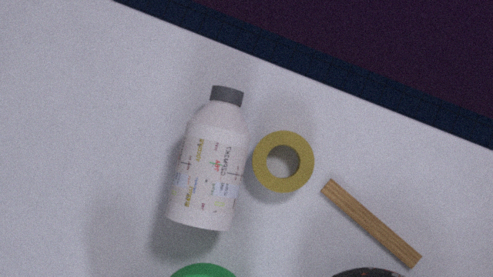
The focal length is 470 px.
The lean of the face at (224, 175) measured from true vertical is 59 deg.
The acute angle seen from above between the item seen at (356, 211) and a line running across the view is 41 deg.
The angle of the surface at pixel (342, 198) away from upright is 90 deg.
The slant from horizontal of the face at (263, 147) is 0 deg.
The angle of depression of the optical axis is 87 deg.
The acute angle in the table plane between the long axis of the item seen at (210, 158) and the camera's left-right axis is 77 deg.
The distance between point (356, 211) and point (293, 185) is 7 centimeters.
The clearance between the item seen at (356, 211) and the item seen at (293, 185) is 2 centimeters.
